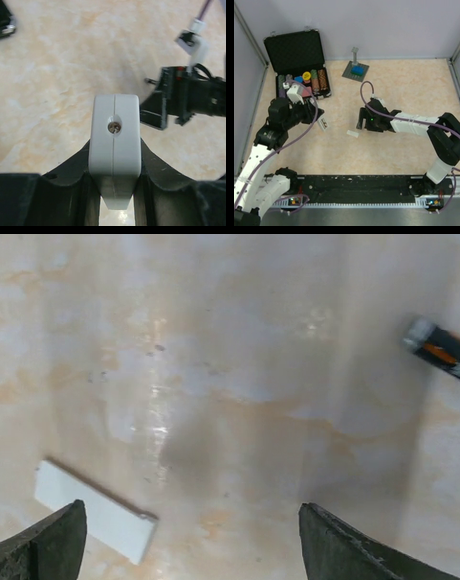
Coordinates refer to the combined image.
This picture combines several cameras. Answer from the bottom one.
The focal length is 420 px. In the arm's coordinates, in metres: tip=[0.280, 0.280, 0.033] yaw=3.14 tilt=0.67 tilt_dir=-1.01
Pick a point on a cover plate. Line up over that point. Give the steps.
Cover plate: pixel (97, 510)
Spot straight below the gripper: (210, 493)
Gap right in the image: about -0.055 m
Gap up in the image: about -0.017 m
Image right, in the arm's axes = (cos(yaw), sin(yaw)) = (cos(3.14), sin(3.14)) = (-1.000, 0.002)
Image up, in the arm's axes = (-sin(yaw), cos(yaw)) = (-0.002, -1.000)
Move = gap right * image right + gap up * image up = -0.055 * (-1.000, 0.002) + (-0.017) * (-0.002, -1.000) = (0.055, 0.017) m
Target = tip + move = (0.280, 0.280) + (0.055, 0.017) = (0.335, 0.297) m
Length of the move = sqrt(0.055^2 + 0.017^2) = 0.058 m
Lined up to begin with (within 0.02 m)? 0.058 >= 0.02, so no
